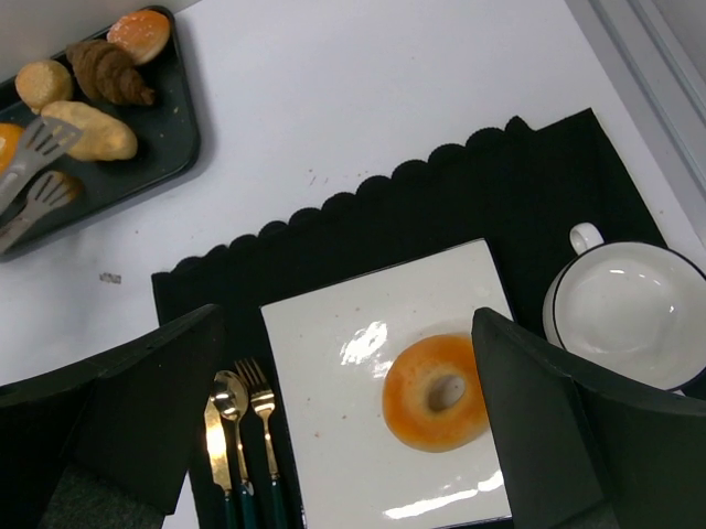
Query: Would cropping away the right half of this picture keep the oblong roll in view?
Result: yes
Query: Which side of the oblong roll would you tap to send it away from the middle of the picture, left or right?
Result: right
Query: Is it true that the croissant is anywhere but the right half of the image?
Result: yes
